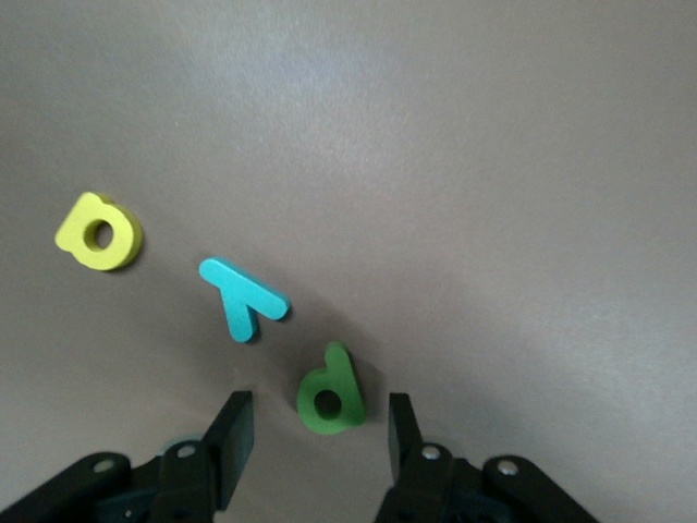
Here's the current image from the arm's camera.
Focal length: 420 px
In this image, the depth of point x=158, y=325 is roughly 161 millimetres.
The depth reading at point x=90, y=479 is 101 millimetres.
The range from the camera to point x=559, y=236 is 158 millimetres.
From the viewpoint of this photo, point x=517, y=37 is 151 millimetres away.
